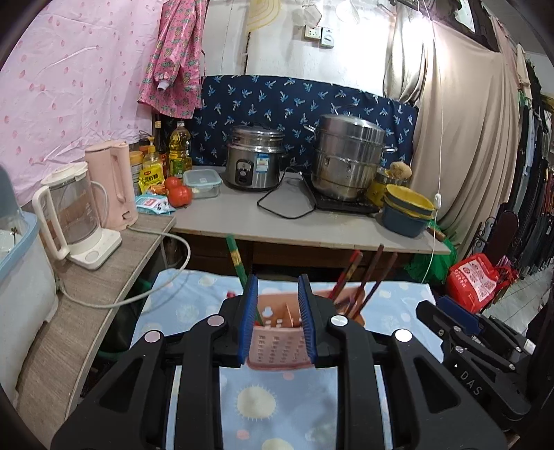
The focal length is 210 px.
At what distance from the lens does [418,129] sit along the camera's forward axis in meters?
0.854

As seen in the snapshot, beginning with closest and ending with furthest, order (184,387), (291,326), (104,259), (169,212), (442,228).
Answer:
(184,387) < (291,326) < (104,259) < (169,212) < (442,228)

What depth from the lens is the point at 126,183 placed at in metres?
0.422

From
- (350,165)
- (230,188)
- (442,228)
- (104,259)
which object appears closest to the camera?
(104,259)

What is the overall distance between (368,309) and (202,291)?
1.284ft

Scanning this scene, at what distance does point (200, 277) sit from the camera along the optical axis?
0.482m

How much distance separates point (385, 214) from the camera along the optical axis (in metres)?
0.763

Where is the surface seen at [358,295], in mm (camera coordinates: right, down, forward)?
(133, 116, 317)

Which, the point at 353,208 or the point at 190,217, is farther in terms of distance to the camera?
the point at 353,208

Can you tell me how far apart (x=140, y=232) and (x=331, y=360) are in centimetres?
59.2

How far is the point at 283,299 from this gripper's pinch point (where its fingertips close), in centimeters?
18.8

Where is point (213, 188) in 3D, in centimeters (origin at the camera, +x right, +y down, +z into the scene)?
(-24.1, -13.5, 77.5)

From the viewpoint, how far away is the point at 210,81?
86.7cm

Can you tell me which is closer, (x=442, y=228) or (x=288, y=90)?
(x=288, y=90)

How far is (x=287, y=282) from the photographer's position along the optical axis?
50.4 cm

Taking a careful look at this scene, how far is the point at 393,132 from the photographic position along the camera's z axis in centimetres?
94.4

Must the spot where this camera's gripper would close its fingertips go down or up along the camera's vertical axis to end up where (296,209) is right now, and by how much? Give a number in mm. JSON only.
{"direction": "up", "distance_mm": 91}

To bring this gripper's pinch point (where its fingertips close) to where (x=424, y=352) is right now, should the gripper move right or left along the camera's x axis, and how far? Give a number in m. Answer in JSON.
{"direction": "right", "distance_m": 0.053}

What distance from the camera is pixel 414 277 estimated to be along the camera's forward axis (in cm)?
85.5

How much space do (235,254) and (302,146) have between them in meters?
0.957

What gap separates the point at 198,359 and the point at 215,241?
2.398ft

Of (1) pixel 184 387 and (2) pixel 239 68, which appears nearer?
(1) pixel 184 387

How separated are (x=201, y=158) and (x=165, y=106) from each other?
38.0 centimetres

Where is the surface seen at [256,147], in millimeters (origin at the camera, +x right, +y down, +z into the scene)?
(-82, -302, 794)

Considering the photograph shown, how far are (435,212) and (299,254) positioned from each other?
58.2cm

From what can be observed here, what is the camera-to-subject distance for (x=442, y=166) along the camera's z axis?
0.888 metres

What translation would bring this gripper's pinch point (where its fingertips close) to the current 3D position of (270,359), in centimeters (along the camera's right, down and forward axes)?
(-1.1, 18.1, 16.2)
